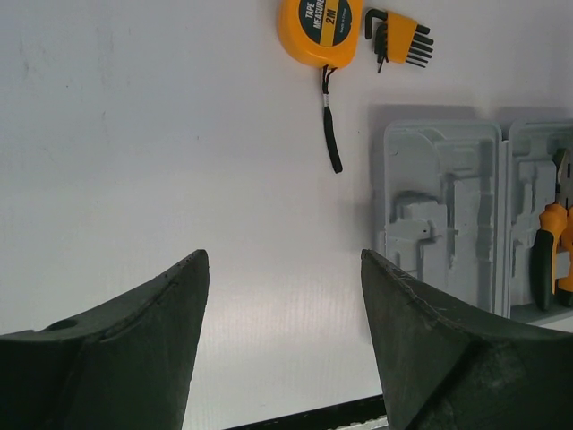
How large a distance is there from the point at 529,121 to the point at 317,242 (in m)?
0.229

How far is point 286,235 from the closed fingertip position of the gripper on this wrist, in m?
0.116

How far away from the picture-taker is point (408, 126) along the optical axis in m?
0.280

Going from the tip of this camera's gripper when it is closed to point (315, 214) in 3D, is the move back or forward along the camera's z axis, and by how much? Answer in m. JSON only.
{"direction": "forward", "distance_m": 0.122}

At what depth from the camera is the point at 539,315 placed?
0.343 m

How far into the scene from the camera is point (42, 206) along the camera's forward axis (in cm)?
21.1

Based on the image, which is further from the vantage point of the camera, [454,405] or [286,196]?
[286,196]

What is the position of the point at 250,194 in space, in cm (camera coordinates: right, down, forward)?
(-2.8, -1.5, 25.3)

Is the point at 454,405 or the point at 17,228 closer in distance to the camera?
the point at 454,405

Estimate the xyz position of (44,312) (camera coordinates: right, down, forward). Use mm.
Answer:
(-154, 61, 217)

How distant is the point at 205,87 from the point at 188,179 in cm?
6.3

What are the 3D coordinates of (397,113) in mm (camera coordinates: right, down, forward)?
(90, -85, 287)

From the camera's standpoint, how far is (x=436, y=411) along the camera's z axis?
7.6 cm

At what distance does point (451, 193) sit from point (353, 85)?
0.124m

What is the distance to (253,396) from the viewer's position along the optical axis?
27.0cm

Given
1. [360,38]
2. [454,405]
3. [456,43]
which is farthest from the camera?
[456,43]

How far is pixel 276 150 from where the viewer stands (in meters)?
0.256

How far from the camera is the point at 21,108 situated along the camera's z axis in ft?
0.664

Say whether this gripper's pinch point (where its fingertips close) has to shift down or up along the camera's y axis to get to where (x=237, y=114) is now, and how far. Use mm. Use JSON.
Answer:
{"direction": "up", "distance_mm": 90}

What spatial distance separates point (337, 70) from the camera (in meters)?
0.265

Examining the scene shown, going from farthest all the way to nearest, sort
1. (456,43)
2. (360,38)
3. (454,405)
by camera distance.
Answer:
(456,43)
(360,38)
(454,405)

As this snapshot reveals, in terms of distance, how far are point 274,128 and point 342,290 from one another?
0.140 metres

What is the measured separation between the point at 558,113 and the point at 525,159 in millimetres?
74

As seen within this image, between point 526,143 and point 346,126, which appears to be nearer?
point 346,126

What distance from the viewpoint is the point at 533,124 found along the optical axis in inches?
12.40

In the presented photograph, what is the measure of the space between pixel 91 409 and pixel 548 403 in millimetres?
76

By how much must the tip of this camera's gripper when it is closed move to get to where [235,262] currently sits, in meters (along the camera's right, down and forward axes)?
(-0.037, 0.015, 0.105)
